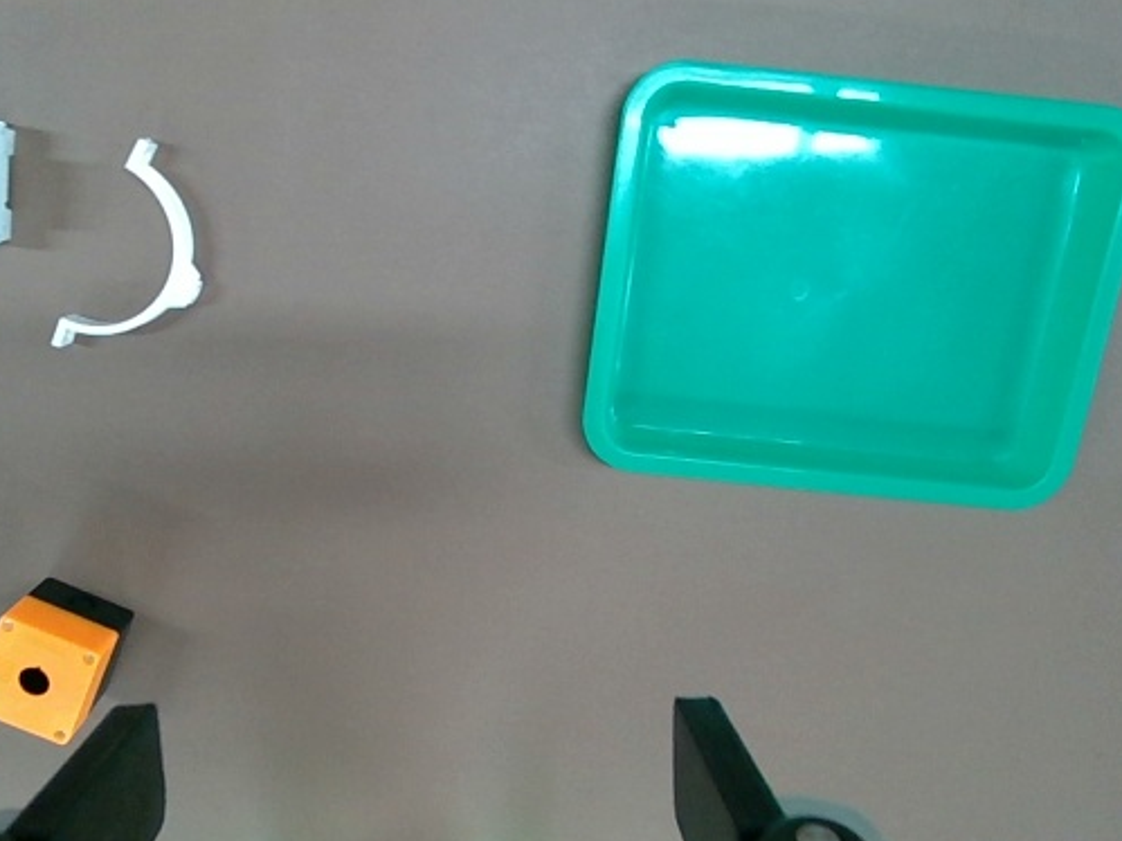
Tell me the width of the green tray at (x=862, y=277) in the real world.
It's about 329mm across.

